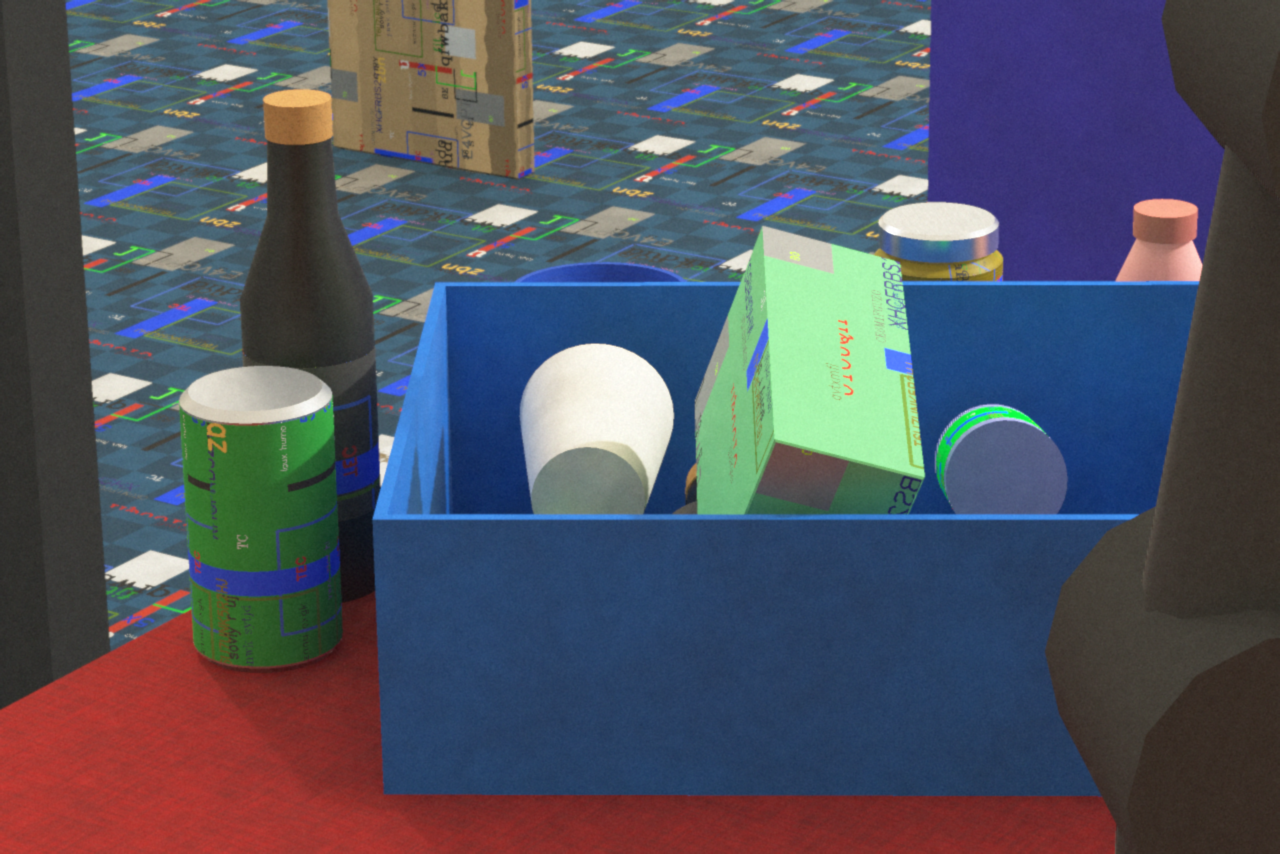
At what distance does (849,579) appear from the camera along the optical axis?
1.403 meters

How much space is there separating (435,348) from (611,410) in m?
0.088

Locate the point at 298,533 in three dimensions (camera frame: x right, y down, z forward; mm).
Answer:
(-147, 46, 1535)

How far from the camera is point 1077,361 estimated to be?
1.680m

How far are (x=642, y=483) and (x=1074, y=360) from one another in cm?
23.8

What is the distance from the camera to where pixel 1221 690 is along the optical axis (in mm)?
1089

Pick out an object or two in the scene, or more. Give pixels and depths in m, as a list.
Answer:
- can [261, 518]: 1.527 m
- box [810, 388]: 1.431 m

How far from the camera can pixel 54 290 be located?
8.976ft

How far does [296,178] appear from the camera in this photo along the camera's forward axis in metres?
1.571

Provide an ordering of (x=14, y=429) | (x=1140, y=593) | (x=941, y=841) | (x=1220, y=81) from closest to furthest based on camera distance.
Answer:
(x=1220, y=81) < (x=1140, y=593) < (x=941, y=841) < (x=14, y=429)

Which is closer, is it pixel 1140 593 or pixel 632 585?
pixel 1140 593

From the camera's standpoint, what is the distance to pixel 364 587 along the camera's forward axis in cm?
163.4

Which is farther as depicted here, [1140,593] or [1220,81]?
[1140,593]

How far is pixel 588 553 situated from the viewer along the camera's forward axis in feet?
4.602

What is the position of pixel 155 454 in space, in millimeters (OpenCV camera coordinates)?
(-487, 28, 3575)

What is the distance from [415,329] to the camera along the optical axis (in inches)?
154.75

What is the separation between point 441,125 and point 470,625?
313.3cm

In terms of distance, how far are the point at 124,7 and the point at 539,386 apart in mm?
3836
